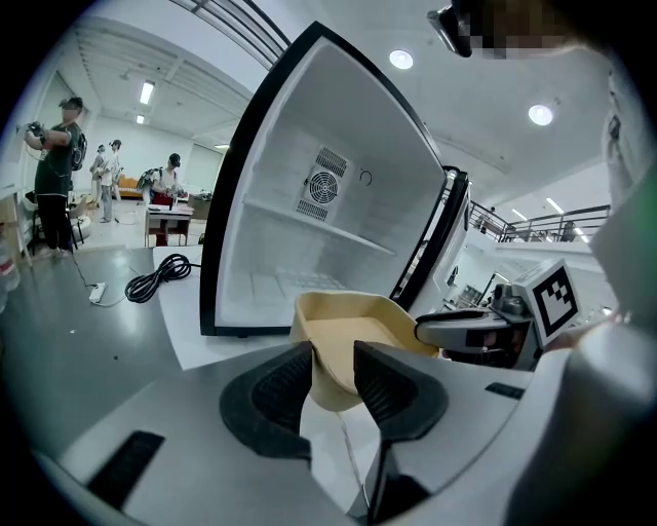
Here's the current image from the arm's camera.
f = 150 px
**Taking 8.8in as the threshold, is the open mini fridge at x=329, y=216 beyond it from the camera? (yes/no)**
Yes

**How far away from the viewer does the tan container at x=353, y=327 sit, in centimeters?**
About 16.6cm

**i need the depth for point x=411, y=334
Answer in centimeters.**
About 16.0cm

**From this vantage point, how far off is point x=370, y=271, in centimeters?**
About 44.3cm

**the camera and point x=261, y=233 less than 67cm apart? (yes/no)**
Yes

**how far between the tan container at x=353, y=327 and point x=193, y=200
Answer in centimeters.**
About 493.9cm

